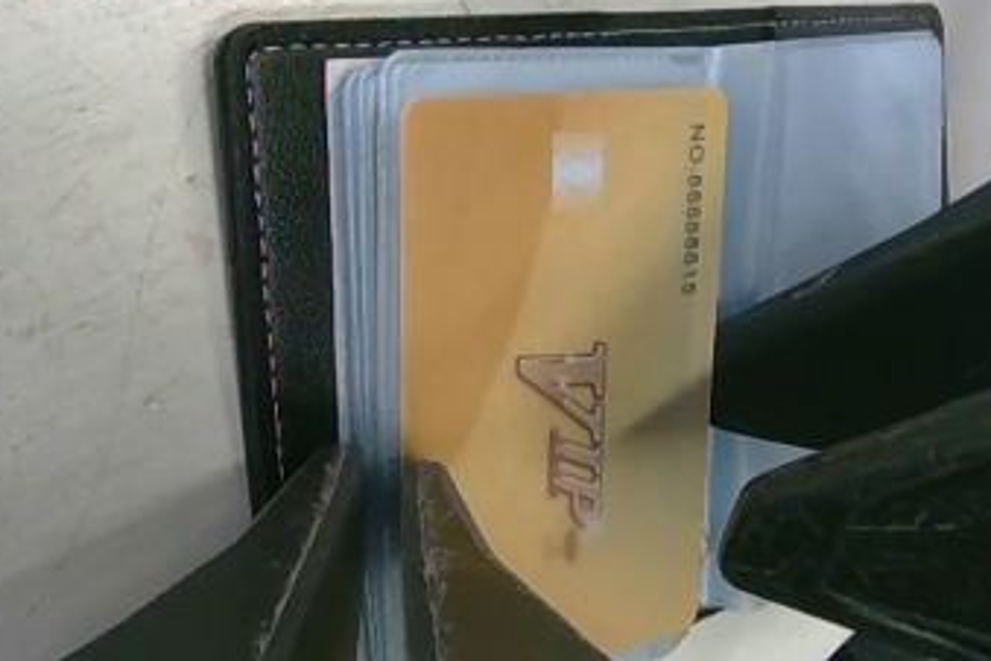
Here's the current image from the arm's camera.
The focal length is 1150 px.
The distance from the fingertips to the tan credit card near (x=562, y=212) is 44 mm.
